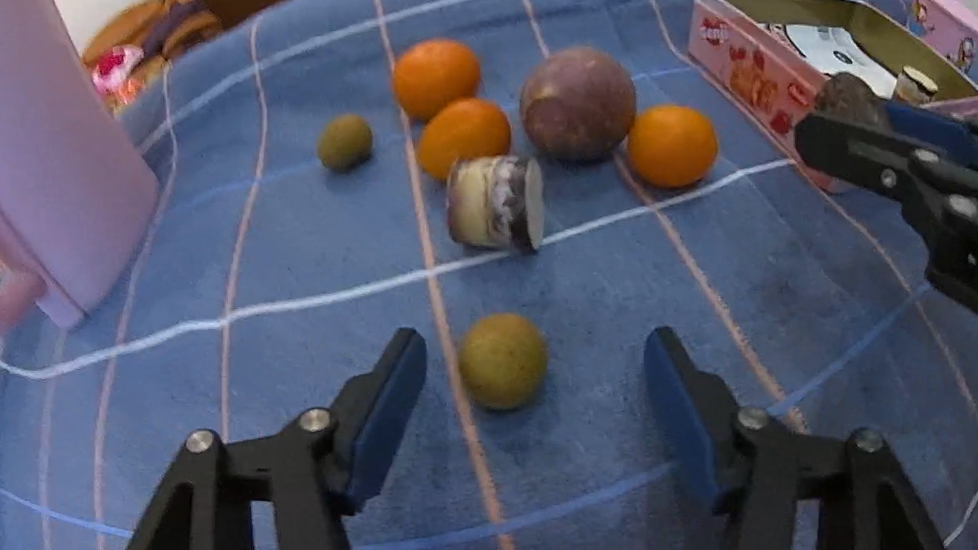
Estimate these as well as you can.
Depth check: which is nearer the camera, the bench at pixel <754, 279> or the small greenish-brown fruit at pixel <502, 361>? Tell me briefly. Looks like the small greenish-brown fruit.
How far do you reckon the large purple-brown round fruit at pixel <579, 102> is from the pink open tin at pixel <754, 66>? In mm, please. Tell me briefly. roughly 114 mm
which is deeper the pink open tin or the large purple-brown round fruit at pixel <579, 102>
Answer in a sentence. The pink open tin is deeper.
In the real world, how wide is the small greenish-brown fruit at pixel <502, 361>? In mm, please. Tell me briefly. 25 mm
